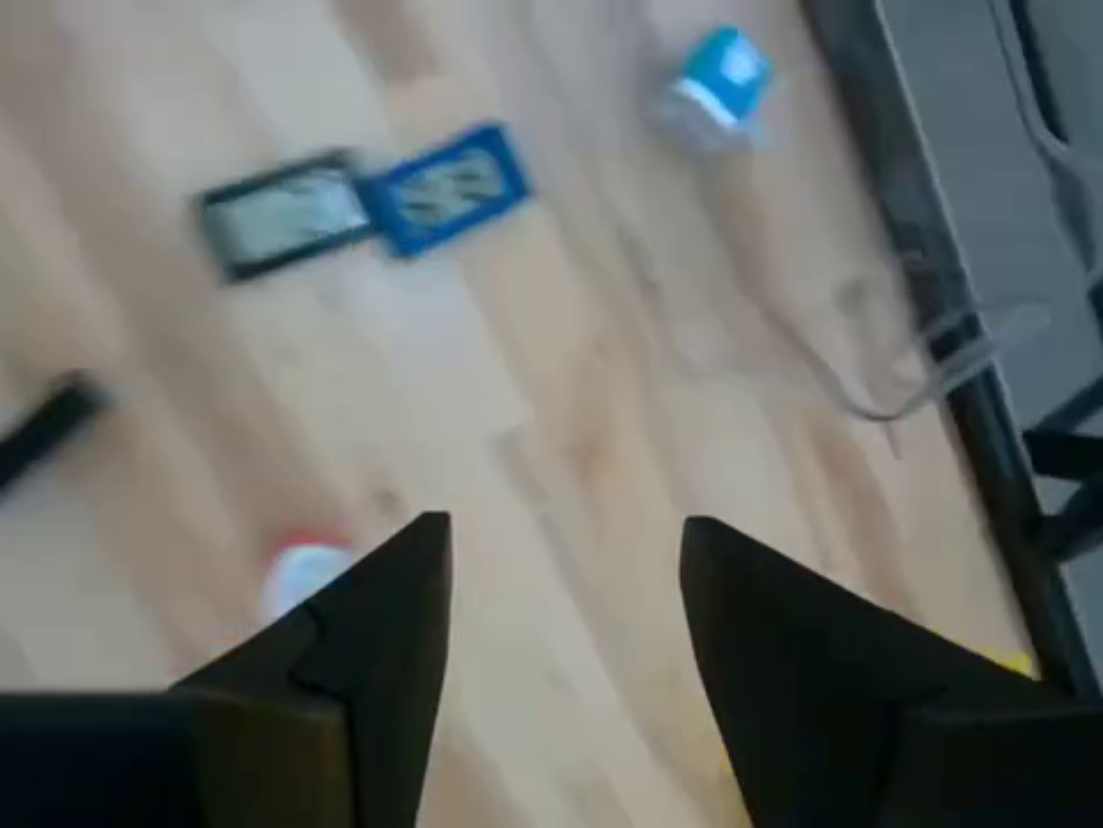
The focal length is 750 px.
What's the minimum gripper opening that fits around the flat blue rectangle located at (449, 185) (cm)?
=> 3cm
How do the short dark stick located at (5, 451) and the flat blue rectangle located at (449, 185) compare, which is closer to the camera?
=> the short dark stick
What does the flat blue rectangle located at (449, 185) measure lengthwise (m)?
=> 0.07m
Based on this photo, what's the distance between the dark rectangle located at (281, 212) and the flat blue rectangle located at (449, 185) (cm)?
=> 7cm
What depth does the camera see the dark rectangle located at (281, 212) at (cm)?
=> 28cm
